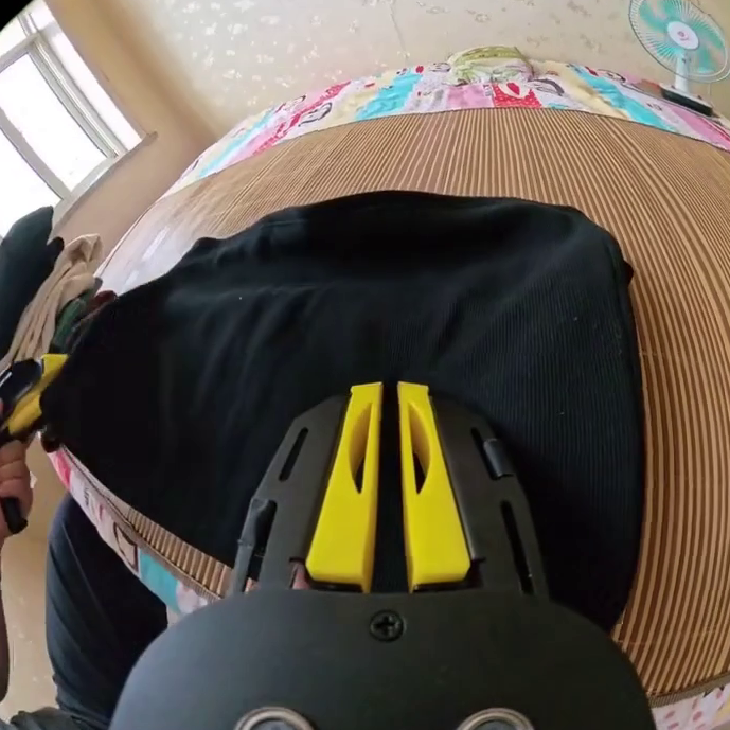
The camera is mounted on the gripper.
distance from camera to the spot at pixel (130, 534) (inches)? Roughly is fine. approximately 8 in
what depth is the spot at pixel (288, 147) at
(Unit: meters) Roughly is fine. approximately 0.56 m
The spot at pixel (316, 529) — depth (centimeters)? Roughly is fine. approximately 6 cm
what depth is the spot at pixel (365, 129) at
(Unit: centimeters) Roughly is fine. approximately 48 cm
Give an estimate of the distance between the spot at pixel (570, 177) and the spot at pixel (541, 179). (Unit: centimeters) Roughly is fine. approximately 4 cm
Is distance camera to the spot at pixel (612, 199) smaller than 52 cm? yes
